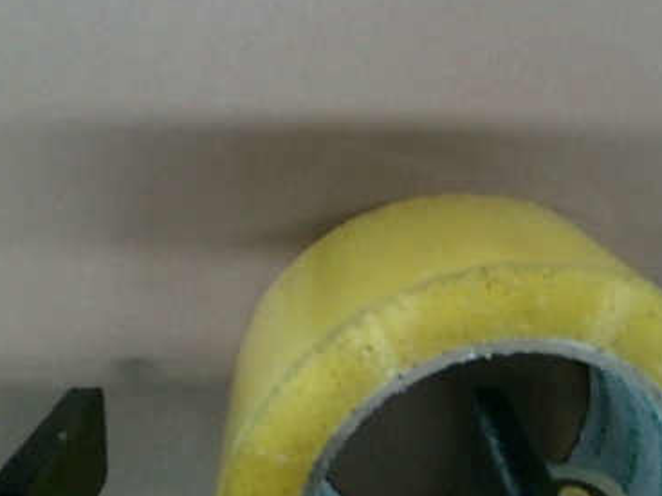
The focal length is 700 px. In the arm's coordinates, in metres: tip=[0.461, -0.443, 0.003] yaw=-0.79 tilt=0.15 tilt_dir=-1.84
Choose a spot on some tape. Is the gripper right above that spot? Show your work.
Tape: pixel (424, 285)
Going straight down, the gripper lands at: (288, 409)
Offset right in the picture ≈ 0.023 m
Offset up in the picture ≈ 0.047 m
Picture right, in the arm's axes = (cos(yaw), sin(yaw)) = (cos(-0.79), sin(-0.79)) = (0.704, -0.710)
Picture up, in the arm's axes = (-sin(yaw), cos(yaw)) = (0.710, 0.704)
Move = offset right · picture right + offset up · picture up = 0.023 · (0.704, -0.710) + 0.047 · (0.710, 0.704) = (0.050, 0.017) m
New position = tip + move = (0.461, -0.443) + (0.050, 0.017) = (0.511, -0.426) m
Distance to move = √(0.050² + 0.017²) = 0.053 m
Lined up (within 0.02 m)? 0.053 ≥ 0.02, so no
